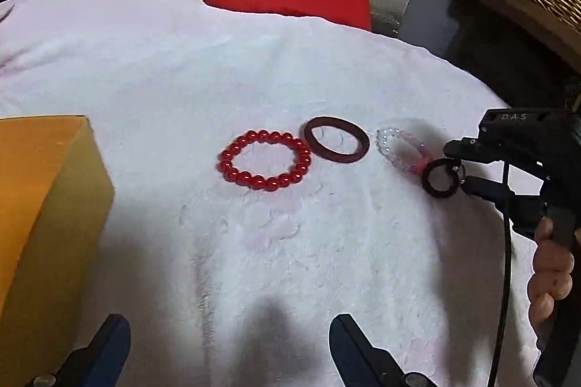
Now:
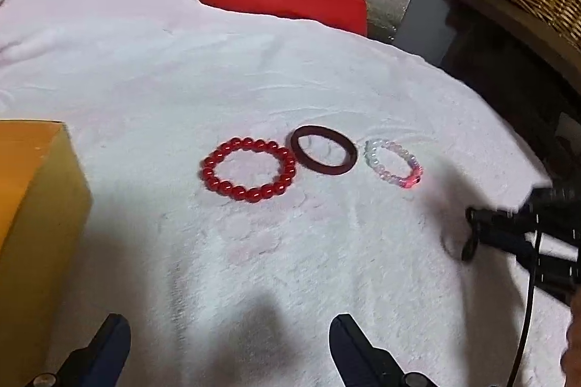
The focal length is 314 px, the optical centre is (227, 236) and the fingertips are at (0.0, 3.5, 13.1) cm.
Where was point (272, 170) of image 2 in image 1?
[288, 160]
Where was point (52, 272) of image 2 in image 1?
[75, 267]
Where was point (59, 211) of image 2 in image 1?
[81, 205]
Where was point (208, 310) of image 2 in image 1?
[231, 296]
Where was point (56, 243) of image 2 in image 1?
[79, 238]
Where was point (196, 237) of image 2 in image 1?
[217, 226]
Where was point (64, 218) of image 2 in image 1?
[87, 213]
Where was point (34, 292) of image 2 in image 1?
[59, 285]
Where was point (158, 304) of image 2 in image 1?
[182, 292]
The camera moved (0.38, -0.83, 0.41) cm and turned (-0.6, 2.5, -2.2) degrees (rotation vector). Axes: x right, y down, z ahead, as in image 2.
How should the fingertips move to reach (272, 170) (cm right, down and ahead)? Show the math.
In image 1: (288, 160)
Lens distortion: small
Without the rotation = (288, 160) rotated by (0.6, -2.5, 2.2) degrees = (277, 159)
Disparity in y = 159 − 170 = -11 px
Pixels from centre = 159 − 236 = -77 px
Depth = (focal length × move down − pixels from centre × move ahead) / disparity = (314 × (-0.83) − (-77) × 0.41) / (-11) = (-260.62 − (-31.57)) / (-11) = -229.05 / (-11) = 20.8 cm
Right of the camera ≈ 3.1 cm
Down from the camera ≈ -4.5 cm
Offset = (right, down, depth) − fingertips = (3.1, -4.5, 20.8) − (0.0, 3.5, 13.1) = (3.1, -8.0, 7.7) cm
Between the fingers? no
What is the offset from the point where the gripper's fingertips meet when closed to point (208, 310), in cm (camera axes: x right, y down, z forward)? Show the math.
In image 1: (231, 296)
Lens distortion: small
Without the rotation = (231, 296) rotated by (0.6, -2.5, 2.2) degrees = (215, 292)
Disparity in y = 292 − 310 = -18 px
Pixels from centre = 292 − 236 = 56 px
Depth = (focal length × move down − pixels from centre × move ahead) / disparity = (314 × (-0.83) − 56 × 0.41) / (-18) = (-260.62 − 22.96) / (-18) = -283.58 / (-18) = 15.8 cm
Right of the camera = (x − centre x) × depth / focal length = (208 − 227) × 15.8 / 314 = -1.0 cm
Down from the camera = (y − centre y) × depth / focal length = (310 − 236) × 15.8 / 314 = 3.7 cm
Offset = (right, down, depth) − fingertips = (-1.0, 3.7, 15.8) − (0.0, 3.5, 13.1) = (-1.0, 0.2, 2.7) cm
Between the fingers? no
